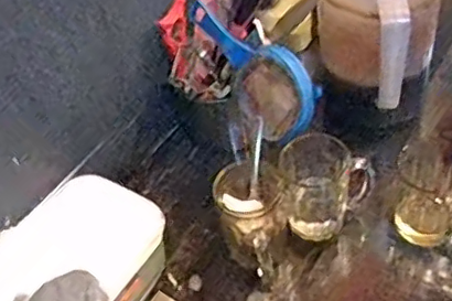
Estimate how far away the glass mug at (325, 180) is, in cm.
75.6
